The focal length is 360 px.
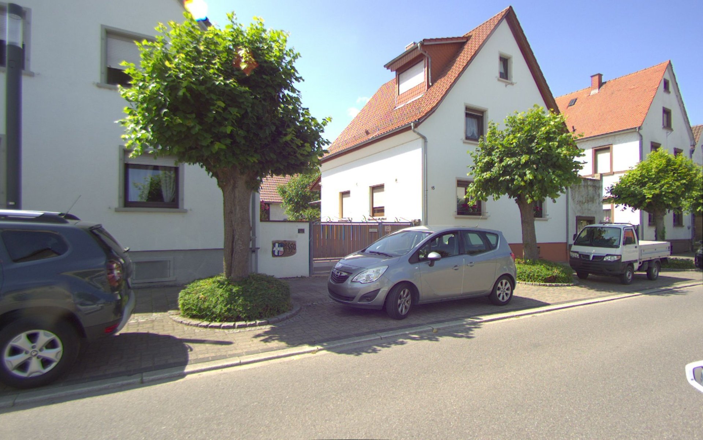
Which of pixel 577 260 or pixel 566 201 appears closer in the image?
pixel 577 260

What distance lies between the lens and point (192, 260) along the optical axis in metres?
9.26

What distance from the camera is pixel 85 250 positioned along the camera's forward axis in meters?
3.84

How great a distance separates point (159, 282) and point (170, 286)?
2.13 ft

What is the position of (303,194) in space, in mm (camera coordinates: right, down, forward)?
(-4189, -2211, 29732)

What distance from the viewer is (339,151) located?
59.3 ft

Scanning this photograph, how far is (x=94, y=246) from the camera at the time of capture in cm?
386

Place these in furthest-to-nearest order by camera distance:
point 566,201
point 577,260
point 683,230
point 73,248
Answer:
point 683,230 > point 566,201 > point 577,260 > point 73,248

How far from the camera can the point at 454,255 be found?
6.92 meters

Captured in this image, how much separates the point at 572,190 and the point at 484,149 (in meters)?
9.95

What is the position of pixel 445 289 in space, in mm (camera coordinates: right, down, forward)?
(1720, 1201, 6790)

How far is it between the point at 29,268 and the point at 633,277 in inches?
567

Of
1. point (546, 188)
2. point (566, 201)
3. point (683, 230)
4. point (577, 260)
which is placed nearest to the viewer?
point (546, 188)

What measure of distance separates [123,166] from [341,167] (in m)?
10.9

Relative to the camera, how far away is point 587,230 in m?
12.1

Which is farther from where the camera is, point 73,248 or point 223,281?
point 223,281

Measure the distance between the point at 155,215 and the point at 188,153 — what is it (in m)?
3.81

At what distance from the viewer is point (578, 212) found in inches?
727

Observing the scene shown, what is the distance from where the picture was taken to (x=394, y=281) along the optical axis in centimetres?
621

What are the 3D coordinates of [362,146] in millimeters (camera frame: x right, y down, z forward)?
(383, -3284, 16220)

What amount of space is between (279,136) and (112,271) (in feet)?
10.6

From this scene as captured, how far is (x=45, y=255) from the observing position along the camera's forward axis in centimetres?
363

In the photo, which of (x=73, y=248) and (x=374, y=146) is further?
(x=374, y=146)
